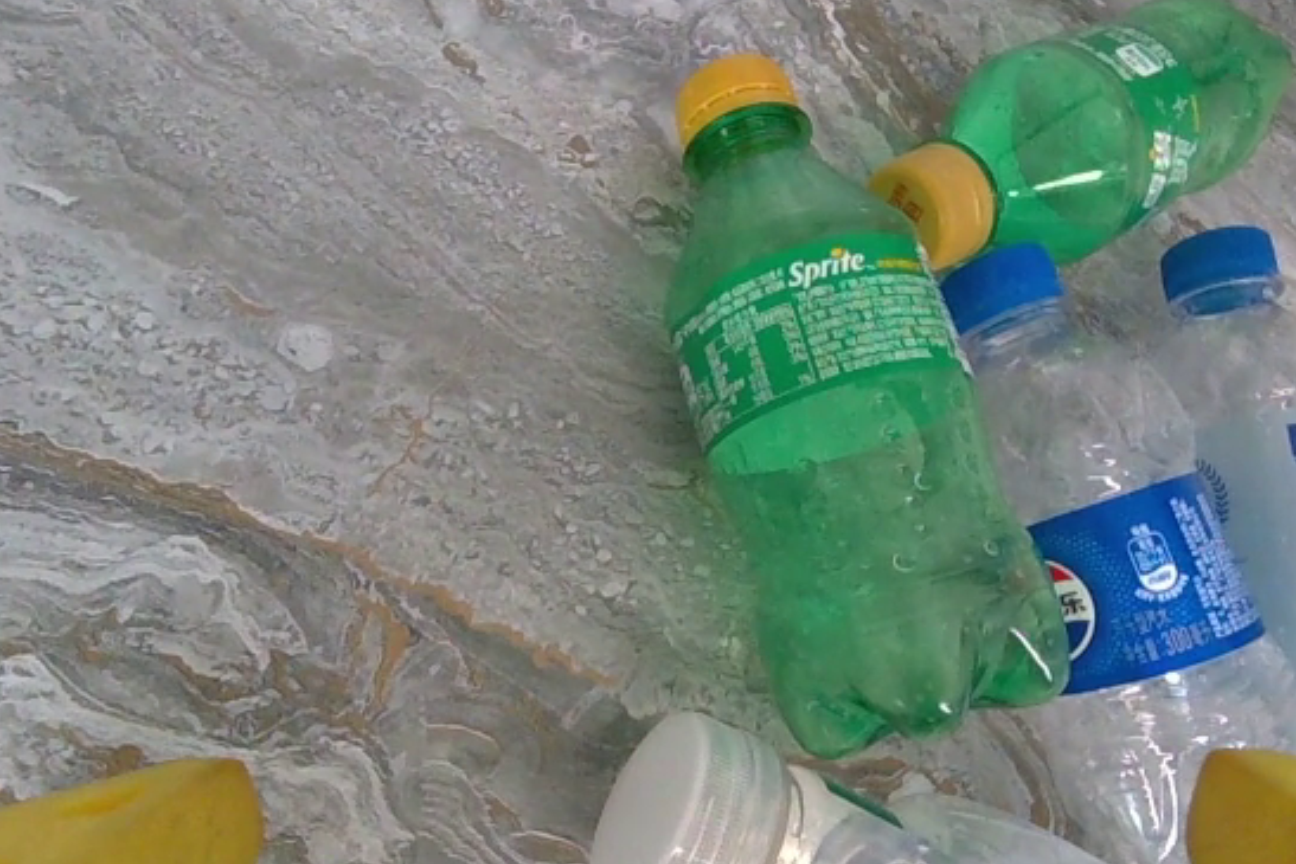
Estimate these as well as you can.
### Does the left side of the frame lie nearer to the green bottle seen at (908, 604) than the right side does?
No.

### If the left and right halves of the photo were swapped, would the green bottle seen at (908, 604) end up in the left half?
Yes.

